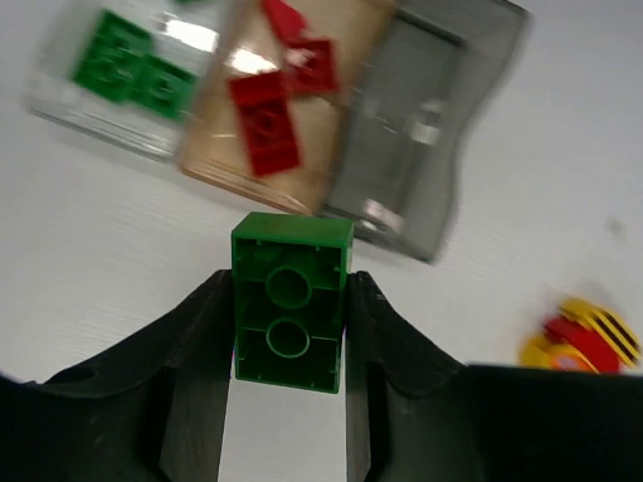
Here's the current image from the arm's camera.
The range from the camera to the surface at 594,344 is thirty-seven centimetres.
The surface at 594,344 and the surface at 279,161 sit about twenty-seven centimetres from each other.
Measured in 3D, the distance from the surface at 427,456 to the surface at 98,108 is thirty-one centimetres.
